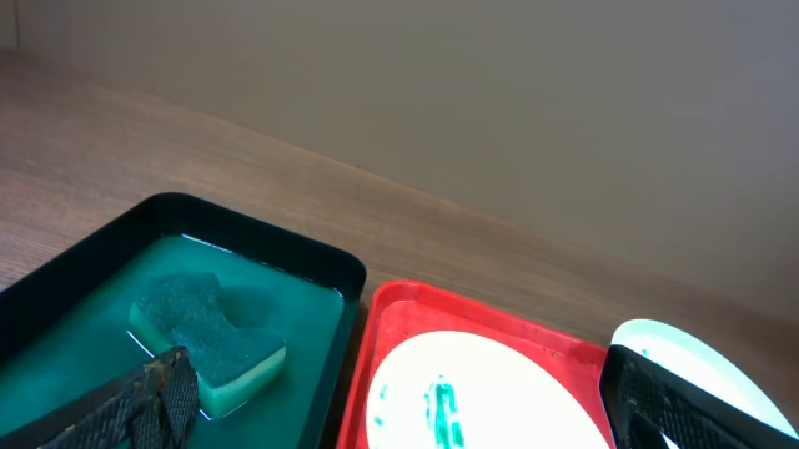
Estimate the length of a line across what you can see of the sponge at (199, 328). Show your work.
Actual size ≈ 9.6 cm
Edges: (158, 284), (257, 391)
Apparent size = √((257 − 158)² + (391 − 284)²) = 146 px
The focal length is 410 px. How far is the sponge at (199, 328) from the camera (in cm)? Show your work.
Depth = focal length × actual size ÷ apparent size = 410 × 9.6 ÷ 146 = 27.0 cm
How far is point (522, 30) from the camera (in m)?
0.518
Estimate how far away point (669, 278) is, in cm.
69.0
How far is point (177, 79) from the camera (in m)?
0.573
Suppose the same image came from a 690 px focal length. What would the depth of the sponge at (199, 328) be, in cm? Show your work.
Depth = focal length × actual size ÷ apparent size = 690 × 9.6 ÷ 146 = 45.4 cm
